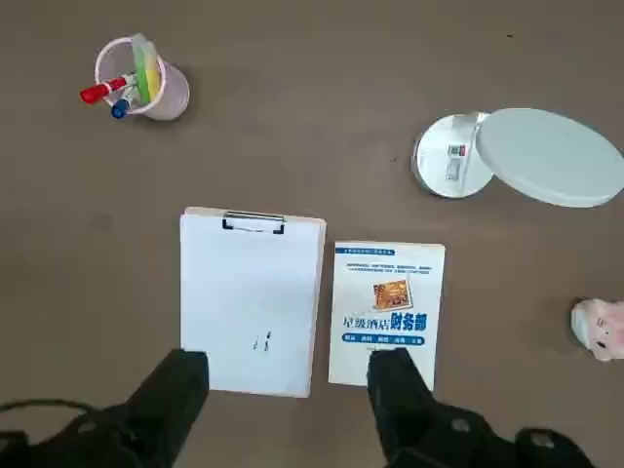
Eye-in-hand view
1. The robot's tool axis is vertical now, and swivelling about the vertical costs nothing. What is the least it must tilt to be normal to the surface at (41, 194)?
0 degrees
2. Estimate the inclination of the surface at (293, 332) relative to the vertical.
88 degrees
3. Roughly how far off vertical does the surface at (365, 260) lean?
89 degrees
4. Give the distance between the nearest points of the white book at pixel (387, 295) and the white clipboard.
0.7 in
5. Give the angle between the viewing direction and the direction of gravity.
9 degrees
